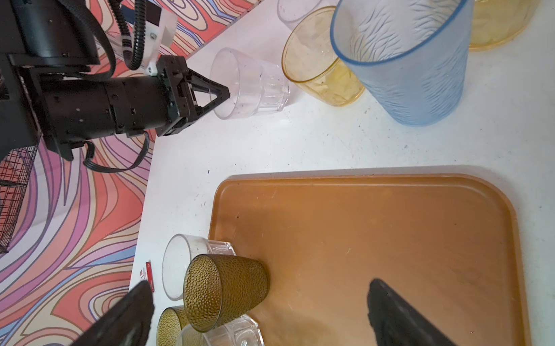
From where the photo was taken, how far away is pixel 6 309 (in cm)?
45.2

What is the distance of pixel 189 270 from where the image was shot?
0.283 metres

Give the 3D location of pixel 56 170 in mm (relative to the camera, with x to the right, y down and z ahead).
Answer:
(-569, -7, 531)

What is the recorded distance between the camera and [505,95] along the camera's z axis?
22.1cm

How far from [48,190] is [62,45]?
54.4cm

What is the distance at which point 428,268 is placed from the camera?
0.228 m

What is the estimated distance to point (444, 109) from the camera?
225 millimetres

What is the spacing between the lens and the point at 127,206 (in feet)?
2.148

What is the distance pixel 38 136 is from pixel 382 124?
1.138 feet

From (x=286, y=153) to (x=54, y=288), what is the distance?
65.2 centimetres

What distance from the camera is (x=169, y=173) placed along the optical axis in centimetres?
57.8

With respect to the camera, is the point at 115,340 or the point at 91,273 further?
the point at 91,273

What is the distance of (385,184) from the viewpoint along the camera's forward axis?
0.861ft

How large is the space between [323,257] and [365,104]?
0.616 ft

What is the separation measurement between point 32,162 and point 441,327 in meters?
0.735

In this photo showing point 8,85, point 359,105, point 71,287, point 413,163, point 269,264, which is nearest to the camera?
point 8,85

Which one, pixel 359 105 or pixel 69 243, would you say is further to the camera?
pixel 69 243

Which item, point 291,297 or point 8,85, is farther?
point 291,297

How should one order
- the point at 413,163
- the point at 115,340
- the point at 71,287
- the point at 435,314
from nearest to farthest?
the point at 115,340 < the point at 435,314 < the point at 413,163 < the point at 71,287

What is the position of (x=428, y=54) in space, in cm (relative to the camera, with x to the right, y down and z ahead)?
(9.0, -6.7, 14.3)

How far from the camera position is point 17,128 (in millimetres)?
159

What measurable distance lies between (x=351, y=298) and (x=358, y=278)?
0.072 feet

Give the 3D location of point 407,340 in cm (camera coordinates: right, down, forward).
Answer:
(3.9, 4.8, 7.6)
